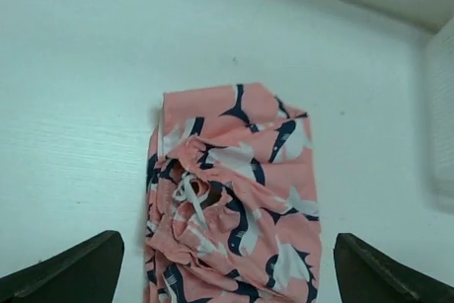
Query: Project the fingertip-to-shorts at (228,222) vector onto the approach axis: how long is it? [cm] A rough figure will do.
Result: 21 cm
